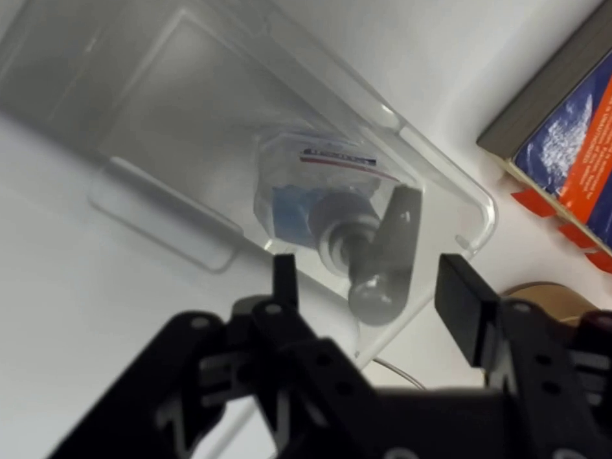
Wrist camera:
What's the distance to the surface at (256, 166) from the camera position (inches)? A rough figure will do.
Roughly 12 inches.
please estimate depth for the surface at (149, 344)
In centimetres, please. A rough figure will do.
Roughly 11 centimetres.
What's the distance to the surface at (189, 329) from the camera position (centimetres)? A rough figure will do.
Roughly 11 centimetres.
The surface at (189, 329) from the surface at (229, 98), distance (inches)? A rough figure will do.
Roughly 8 inches.
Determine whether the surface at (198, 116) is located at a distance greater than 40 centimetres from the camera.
No.
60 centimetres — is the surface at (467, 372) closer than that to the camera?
Yes.
